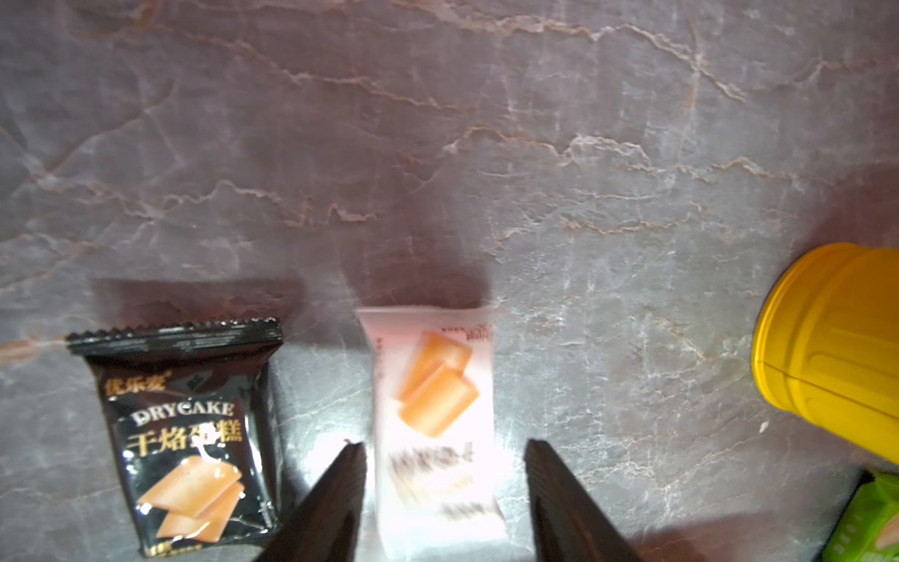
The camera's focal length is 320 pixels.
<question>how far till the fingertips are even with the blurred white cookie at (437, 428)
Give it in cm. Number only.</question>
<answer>1.9</answer>
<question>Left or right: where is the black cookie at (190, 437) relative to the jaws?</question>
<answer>left</answer>
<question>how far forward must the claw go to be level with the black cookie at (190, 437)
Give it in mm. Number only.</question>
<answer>5</answer>
